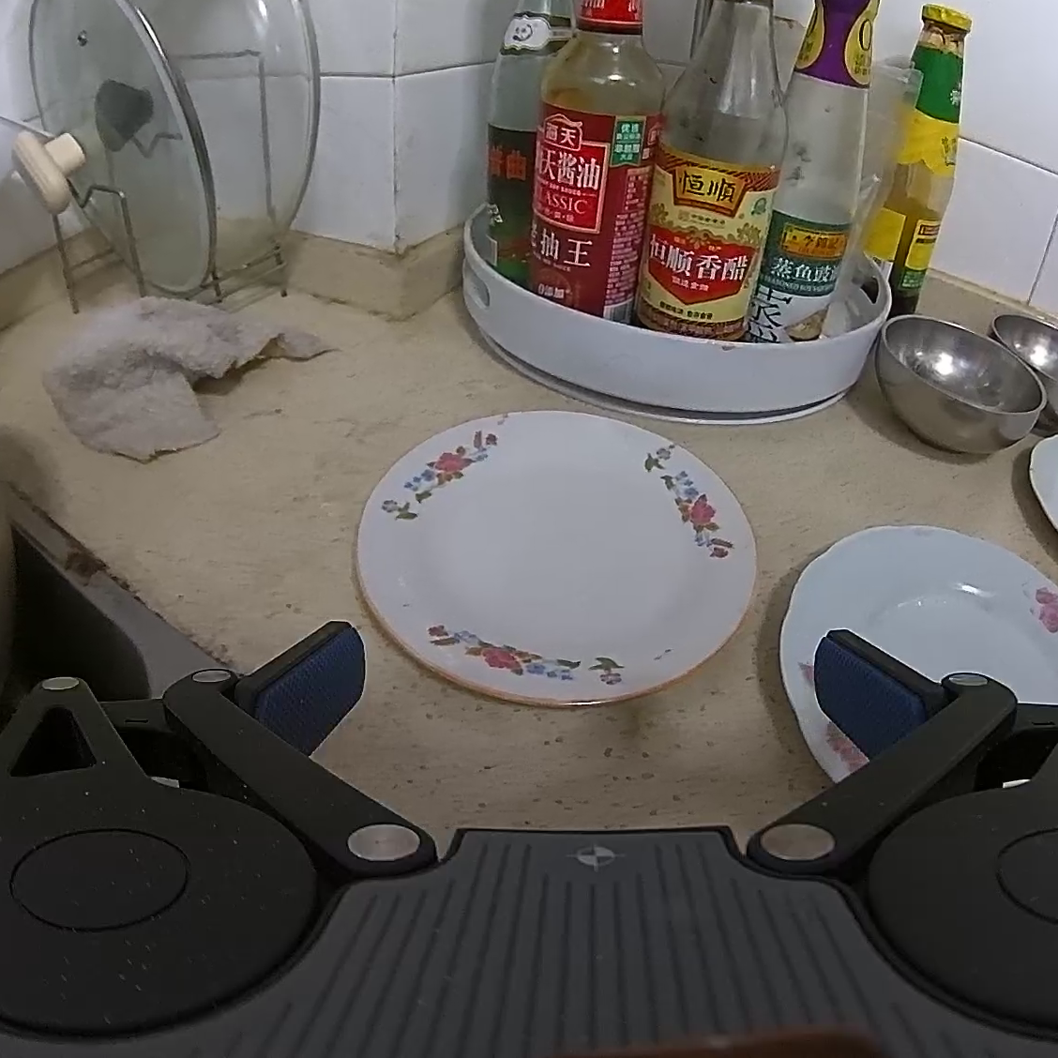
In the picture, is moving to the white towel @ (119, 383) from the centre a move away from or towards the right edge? Away from
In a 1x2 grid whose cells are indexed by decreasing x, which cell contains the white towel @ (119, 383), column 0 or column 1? Column 1
